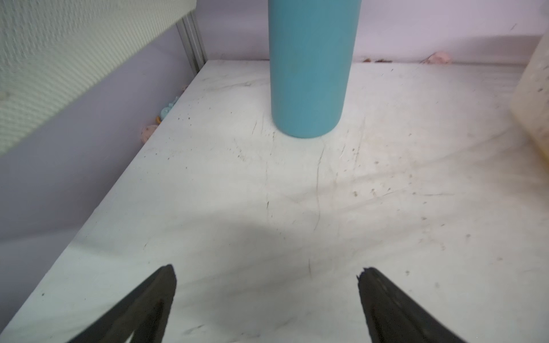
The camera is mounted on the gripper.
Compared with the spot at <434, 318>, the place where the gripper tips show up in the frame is higher.
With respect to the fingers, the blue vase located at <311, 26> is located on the right.
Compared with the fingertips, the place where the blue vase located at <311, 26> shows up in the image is higher.
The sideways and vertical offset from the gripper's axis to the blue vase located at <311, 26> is 37 mm right and 116 mm up.
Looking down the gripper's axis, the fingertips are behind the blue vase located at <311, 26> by 142 mm.
